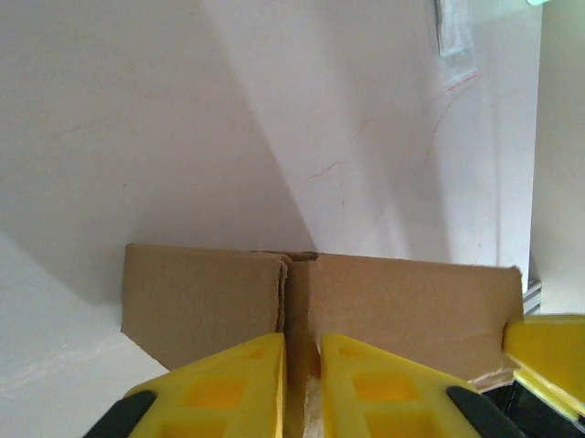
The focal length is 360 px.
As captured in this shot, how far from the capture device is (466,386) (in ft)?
0.212

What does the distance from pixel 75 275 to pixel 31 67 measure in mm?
106

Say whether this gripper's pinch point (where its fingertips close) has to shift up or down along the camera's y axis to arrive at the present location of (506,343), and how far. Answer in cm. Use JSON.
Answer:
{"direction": "down", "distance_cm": 2.3}

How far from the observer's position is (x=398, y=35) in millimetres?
339

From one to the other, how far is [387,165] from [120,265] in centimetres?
24.9

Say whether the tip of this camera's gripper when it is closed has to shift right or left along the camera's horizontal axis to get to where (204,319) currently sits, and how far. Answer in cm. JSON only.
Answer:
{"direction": "left", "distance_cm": 3.2}

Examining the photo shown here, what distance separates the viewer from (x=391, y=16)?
0.331m

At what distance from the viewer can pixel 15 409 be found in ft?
0.594

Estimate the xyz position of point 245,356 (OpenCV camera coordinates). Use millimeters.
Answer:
(-10, 30, 77)

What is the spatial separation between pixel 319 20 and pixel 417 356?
0.257 metres

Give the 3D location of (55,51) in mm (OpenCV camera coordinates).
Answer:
(-119, -84, 178)

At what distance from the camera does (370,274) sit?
11.1cm

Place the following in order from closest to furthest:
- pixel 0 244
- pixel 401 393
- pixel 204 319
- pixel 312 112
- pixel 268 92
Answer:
pixel 401 393 → pixel 204 319 → pixel 0 244 → pixel 268 92 → pixel 312 112

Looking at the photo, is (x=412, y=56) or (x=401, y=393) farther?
(x=412, y=56)

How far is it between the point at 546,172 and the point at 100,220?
2.290 ft

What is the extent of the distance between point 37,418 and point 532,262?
2.449 feet

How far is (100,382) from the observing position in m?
0.204

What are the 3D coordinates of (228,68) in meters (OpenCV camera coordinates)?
(-0.043, -0.099, 0.236)

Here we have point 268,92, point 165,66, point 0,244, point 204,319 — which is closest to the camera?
point 204,319

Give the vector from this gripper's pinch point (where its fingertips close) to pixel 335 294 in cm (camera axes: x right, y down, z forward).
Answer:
(1.0, -1.4, 0.5)

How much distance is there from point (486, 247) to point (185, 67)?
0.455 m

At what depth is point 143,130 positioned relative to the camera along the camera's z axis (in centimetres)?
20.7

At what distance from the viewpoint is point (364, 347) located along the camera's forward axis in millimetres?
81

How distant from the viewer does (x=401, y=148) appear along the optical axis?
35.8 centimetres

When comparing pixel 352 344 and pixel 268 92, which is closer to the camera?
pixel 352 344

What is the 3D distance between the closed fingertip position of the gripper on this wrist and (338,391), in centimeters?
3.1

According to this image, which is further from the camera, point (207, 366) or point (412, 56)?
point (412, 56)
